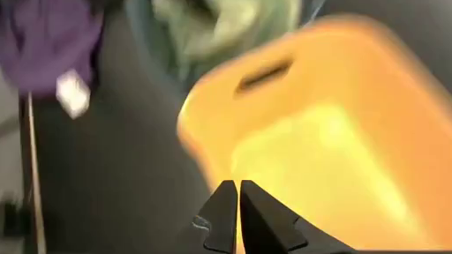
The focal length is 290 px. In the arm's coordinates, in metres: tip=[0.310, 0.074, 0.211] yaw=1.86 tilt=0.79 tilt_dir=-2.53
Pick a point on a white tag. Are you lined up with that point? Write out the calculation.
White tag: at (72, 90)
Spot straight below the gripper: (289, 238)
Offset right in the image: about -0.315 m
Offset up in the image: about 0.229 m
Image right, in the arm's axes = (cos(yaw), sin(yaw)) = (cos(1.86), sin(1.86)) = (-0.285, 0.958)
Image up, in the arm's axes = (-sin(yaw), cos(yaw)) = (-0.958, -0.285)
Move = offset right * image right + offset up * image up = -0.315 * (-0.285, 0.958) + 0.229 * (-0.958, -0.285) = (-0.130, -0.367) m
Target = tip + move = (0.310, 0.074) + (-0.130, -0.367) = (0.180, -0.293) m
Distance to move = sqrt((-0.130)^2 + (-0.367)^2) = 0.389 m
Lined up (within 0.02 m)? 0.389 >= 0.02, so no
